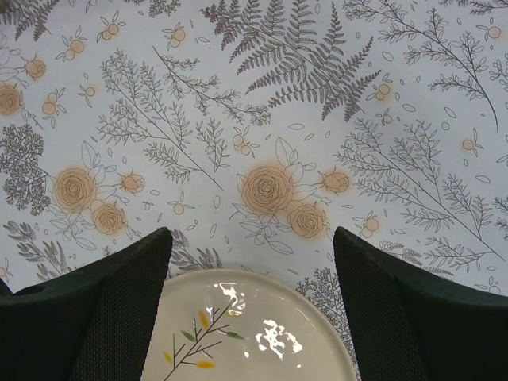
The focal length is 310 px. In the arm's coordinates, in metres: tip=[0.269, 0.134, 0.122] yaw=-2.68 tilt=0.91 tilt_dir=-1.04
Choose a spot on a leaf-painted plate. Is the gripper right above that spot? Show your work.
Leaf-painted plate: pixel (254, 337)
Spot straight below the gripper: (265, 221)
Gap right in the image ≈ -0.009 m
Gap up in the image ≈ -0.097 m
Image right, in the arm's axes = (cos(yaw), sin(yaw)) = (cos(-2.68), sin(-2.68)) = (-0.895, -0.445)
Image up, in the arm's axes = (-sin(yaw), cos(yaw)) = (0.445, -0.895)
Move = gap right * image right + gap up * image up = -0.009 * (-0.895, -0.445) + (-0.097) * (0.445, -0.895) = (-0.035, 0.091) m
Goal = tip + move = (0.269, 0.134) + (-0.035, 0.091) = (0.234, 0.225) m
Distance to move = sqrt((-0.035)^2 + 0.091^2) = 0.097 m
Lined up (within 0.02 m)? 0.097 >= 0.02, so no
